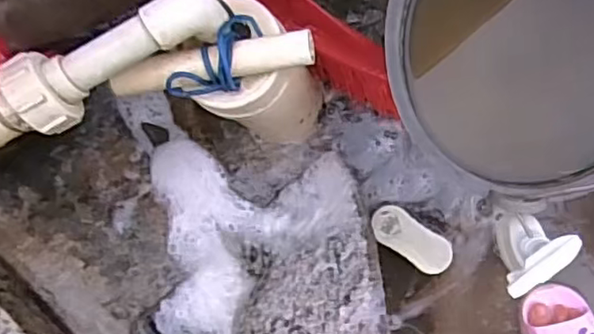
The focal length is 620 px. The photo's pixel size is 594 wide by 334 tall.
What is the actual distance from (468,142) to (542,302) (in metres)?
0.238

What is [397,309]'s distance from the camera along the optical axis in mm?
828

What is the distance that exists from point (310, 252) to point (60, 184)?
14.66 inches

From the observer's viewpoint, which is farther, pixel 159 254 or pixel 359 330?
pixel 159 254

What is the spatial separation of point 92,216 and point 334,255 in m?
0.382

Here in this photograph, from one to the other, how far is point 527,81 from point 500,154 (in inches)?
3.92

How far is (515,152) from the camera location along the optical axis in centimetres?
78.3

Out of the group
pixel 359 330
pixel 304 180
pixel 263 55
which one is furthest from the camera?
pixel 304 180

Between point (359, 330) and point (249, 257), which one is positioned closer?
point (359, 330)

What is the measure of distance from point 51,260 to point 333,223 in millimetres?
396

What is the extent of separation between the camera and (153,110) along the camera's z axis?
2.945 ft

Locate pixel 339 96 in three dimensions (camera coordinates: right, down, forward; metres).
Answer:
(0.061, -0.092, 0.849)

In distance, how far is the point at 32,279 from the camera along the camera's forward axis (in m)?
0.874

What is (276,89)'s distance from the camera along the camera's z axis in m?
0.648

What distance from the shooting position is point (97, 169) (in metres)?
0.888

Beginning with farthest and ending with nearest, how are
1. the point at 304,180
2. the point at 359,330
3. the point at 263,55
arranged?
the point at 304,180 → the point at 263,55 → the point at 359,330

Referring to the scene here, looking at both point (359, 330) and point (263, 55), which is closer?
point (359, 330)

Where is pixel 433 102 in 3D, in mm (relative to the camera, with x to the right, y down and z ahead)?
(183, -85, 815)

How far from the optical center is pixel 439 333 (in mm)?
819

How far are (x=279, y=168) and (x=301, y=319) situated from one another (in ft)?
1.048

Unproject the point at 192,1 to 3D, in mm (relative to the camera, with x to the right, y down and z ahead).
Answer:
(-83, -139, 579)

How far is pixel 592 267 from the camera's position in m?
0.785

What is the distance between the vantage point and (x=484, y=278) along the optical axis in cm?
80.4
